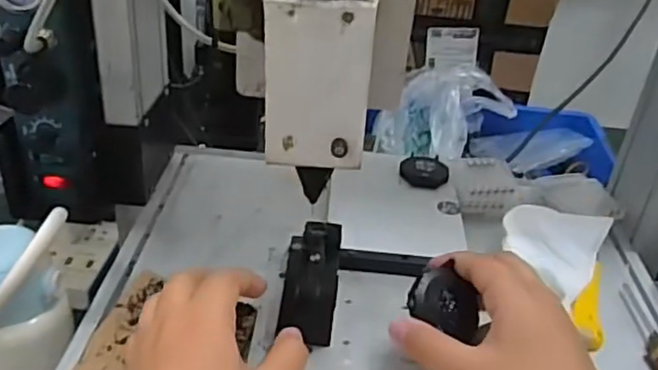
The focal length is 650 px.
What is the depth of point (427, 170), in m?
0.632
